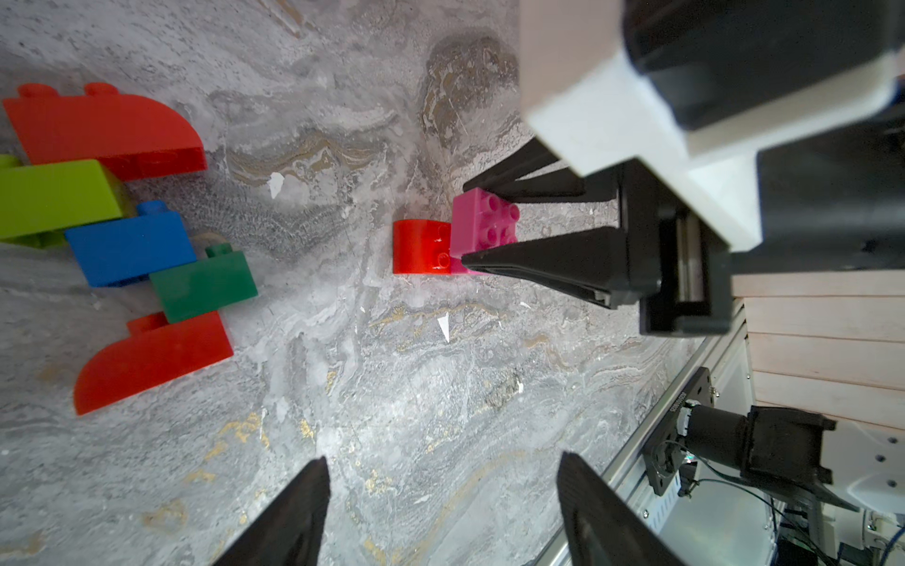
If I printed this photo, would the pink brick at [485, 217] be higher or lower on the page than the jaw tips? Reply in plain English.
In the photo, the pink brick at [485, 217] appears higher than the jaw tips.
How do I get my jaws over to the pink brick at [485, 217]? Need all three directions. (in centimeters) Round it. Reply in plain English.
The gripper-frame move from the fingertips to the pink brick at [485, 217] is 2 cm right, 4 cm up and 10 cm forward.
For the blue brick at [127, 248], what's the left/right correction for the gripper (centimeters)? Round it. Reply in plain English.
Compared with the fingertips, the blue brick at [127, 248] sits off to the side by 11 cm left.
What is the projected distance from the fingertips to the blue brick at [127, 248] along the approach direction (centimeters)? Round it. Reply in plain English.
The blue brick at [127, 248] lies ahead of the gripper tips, along the gripper axis, by 5 cm.
